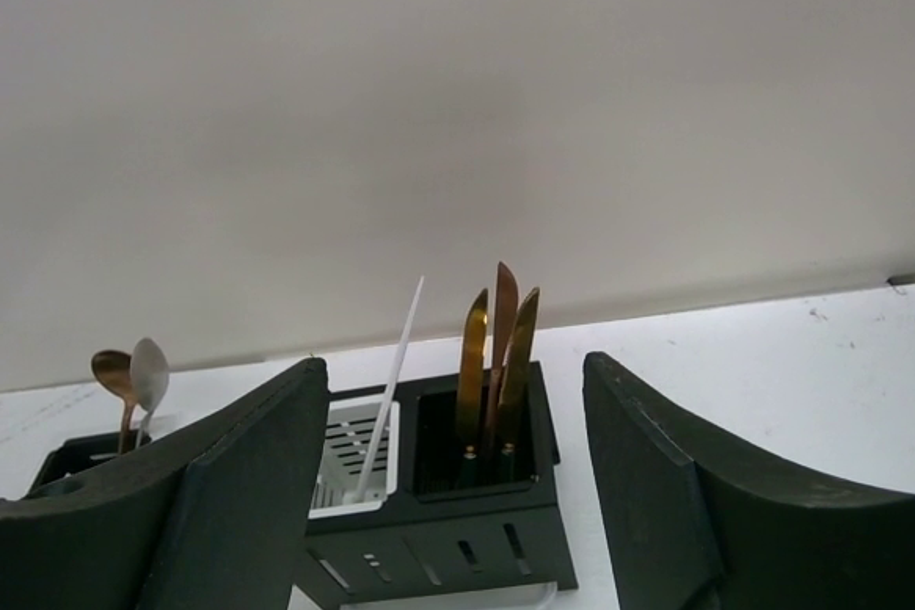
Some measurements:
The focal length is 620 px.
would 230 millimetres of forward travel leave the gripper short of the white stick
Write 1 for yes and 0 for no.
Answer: 0
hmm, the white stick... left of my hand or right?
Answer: left
